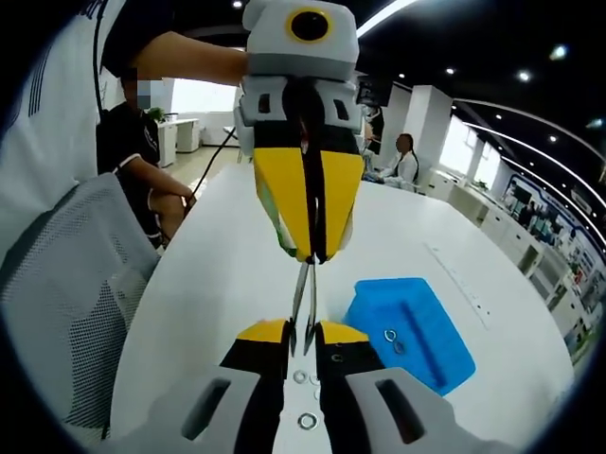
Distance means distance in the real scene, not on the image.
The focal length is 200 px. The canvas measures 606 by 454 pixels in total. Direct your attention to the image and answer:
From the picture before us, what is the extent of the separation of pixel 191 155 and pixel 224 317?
4.137m

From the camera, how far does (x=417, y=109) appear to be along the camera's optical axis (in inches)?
125.63

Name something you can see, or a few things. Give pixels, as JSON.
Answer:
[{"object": "mesh chair", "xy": [66, 284]}]

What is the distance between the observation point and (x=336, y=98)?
108mm

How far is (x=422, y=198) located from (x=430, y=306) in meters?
0.805

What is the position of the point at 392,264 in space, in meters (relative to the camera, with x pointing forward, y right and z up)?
(0.359, 0.171, -0.065)

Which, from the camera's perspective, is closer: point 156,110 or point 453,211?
point 453,211

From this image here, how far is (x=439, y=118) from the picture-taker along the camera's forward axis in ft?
9.928

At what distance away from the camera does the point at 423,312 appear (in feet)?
0.763

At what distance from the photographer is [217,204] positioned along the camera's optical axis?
42.3cm

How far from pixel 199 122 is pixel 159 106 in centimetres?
132.9

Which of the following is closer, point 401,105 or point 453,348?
point 453,348

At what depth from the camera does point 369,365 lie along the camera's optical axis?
6.2 cm

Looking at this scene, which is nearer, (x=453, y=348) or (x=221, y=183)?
(x=453, y=348)

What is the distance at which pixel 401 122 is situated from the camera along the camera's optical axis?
381.6 cm

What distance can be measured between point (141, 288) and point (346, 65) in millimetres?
363

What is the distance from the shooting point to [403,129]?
3.767 m

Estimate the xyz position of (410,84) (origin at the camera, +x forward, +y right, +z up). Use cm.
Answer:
(323.7, 248.6, 343.3)
